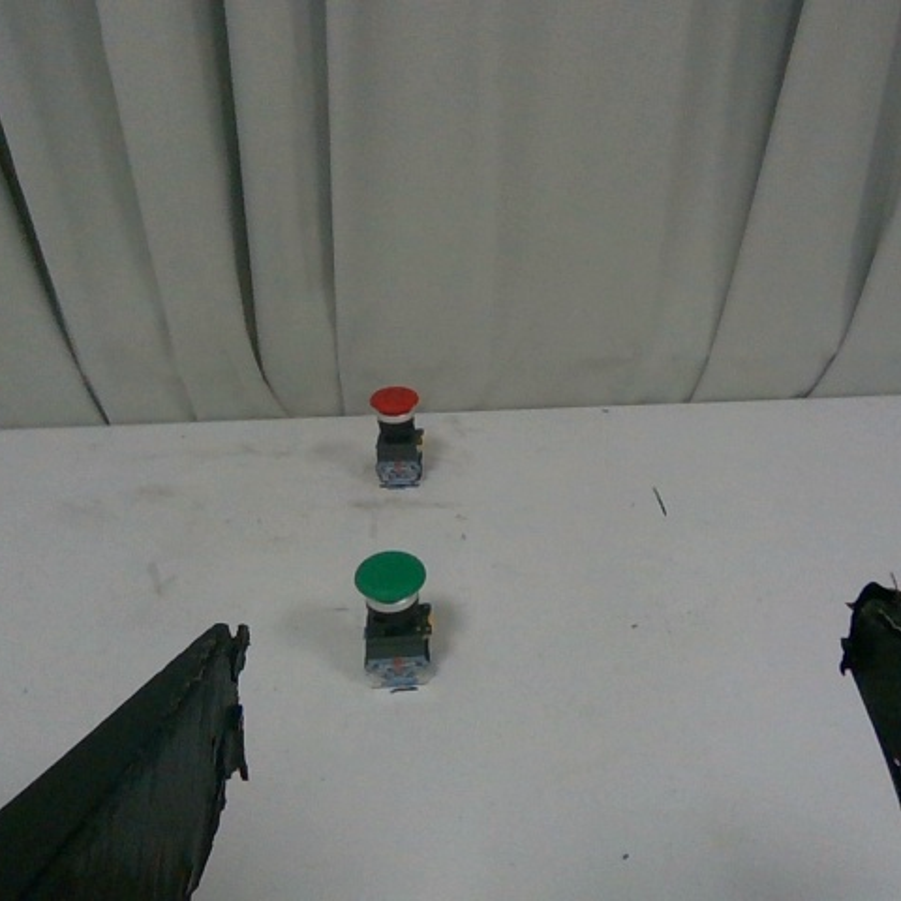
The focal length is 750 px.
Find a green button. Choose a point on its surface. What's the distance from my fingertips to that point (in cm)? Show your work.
Where the fingertips would meet: pixel (514, 627), depth: about 10.0 cm
Green button: pixel (389, 577), depth: about 40.1 cm
Ahead = object depth - fingertip depth = 40.1 - 10.0 = 30.1 cm
Right of the fingertips: about -4.3 cm
Down from the fingertips: about 4.0 cm
Straight-line distance = sqrt(ahead^2 + right^2 + down^2) = sqrt(30.1^2 + (-4.3)^2 + 4.0^2) = 30.7 cm
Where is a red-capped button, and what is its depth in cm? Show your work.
Position in the image: (393, 402)
Edges: (370, 401), (417, 401)
Apparent size = 417 - 370 = 47 px
Physical size: about 3.6 cm
Depth = focal length * physical size / apparent size = 750 * 3.6 / 47 = 57.4 cm
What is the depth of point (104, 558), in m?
0.54
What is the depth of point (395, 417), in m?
0.57
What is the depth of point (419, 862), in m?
0.34
